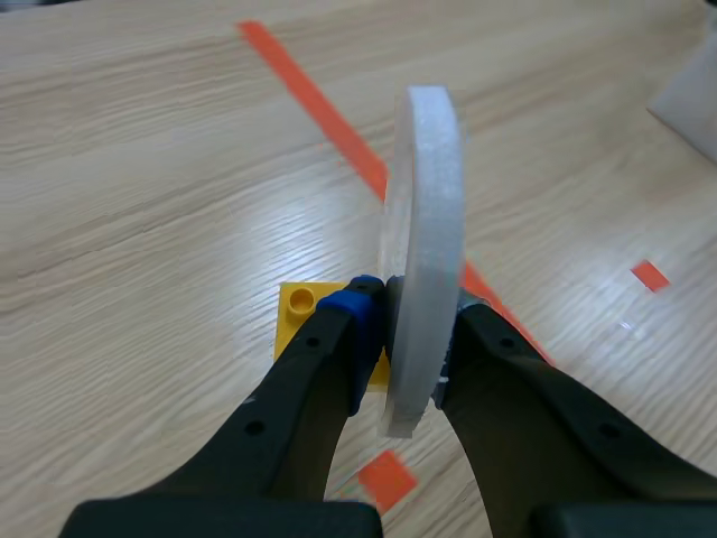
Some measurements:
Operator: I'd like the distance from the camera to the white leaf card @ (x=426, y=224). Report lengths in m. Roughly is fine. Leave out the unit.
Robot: 0.08
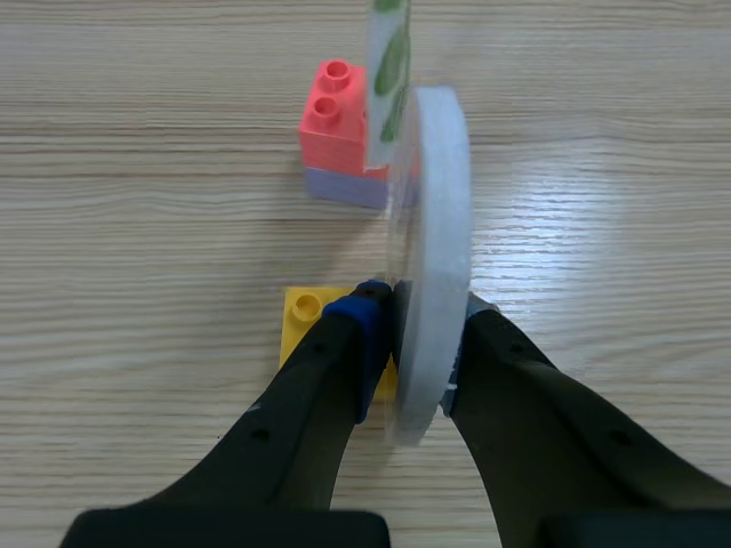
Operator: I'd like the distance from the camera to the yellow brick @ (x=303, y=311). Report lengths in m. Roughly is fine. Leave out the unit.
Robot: 0.14
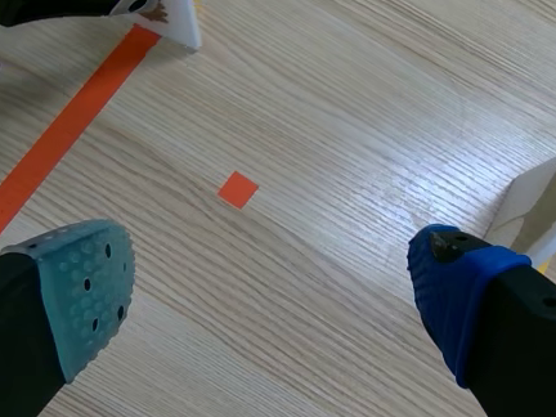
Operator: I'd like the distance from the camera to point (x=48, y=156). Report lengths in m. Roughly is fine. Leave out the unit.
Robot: 0.34
